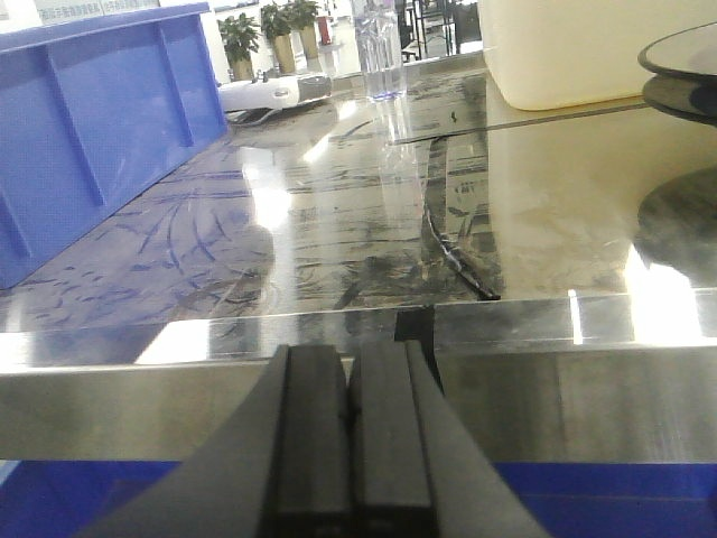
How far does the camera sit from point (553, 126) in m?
0.510

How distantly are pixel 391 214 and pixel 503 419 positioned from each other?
0.670ft

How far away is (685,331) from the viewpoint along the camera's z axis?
201 mm

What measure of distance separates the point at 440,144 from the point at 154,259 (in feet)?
0.937

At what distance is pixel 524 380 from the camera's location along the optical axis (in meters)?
0.210

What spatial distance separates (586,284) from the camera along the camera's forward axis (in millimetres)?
272

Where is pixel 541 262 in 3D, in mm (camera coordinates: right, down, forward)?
(106, 9, 298)

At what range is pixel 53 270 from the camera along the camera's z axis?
417mm

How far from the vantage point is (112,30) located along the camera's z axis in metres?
0.516

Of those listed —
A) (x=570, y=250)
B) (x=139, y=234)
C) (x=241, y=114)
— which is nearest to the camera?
(x=570, y=250)

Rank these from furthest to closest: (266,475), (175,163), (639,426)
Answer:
(175,163) → (639,426) → (266,475)

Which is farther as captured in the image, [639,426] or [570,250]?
[570,250]

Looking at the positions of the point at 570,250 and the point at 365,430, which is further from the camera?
the point at 570,250

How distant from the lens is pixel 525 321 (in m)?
0.223

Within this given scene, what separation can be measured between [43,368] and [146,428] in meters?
0.056

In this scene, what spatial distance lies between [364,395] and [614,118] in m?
0.483

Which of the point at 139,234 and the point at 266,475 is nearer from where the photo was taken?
the point at 266,475

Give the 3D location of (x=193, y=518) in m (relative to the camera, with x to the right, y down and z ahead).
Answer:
(-0.018, 0.032, 0.064)

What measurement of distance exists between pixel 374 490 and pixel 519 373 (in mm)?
150

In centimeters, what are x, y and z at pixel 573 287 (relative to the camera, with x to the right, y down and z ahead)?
(11.1, 2.1, 27.1)

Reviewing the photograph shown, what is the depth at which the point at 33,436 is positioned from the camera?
0.274 metres

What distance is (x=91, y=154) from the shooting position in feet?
1.599

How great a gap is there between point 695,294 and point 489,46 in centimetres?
51.6
